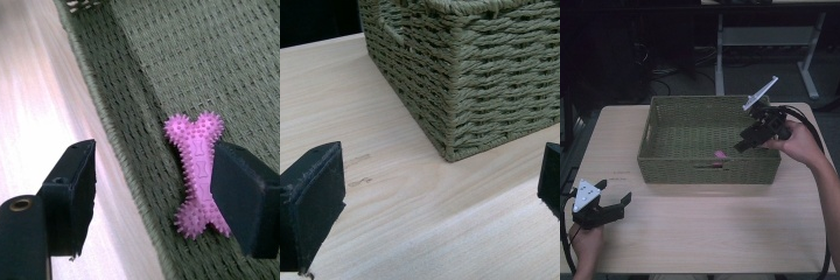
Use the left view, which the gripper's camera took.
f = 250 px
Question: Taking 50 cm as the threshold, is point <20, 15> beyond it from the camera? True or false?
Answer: false

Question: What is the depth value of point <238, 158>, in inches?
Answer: Somewhere near 3.5 in.

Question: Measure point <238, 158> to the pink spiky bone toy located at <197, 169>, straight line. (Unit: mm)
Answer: I'd say 150 mm.

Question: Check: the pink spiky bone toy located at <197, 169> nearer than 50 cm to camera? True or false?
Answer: true

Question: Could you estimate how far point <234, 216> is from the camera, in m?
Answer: That's 0.087 m.

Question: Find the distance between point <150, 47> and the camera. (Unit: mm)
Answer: The camera is 316 mm from point <150, 47>.

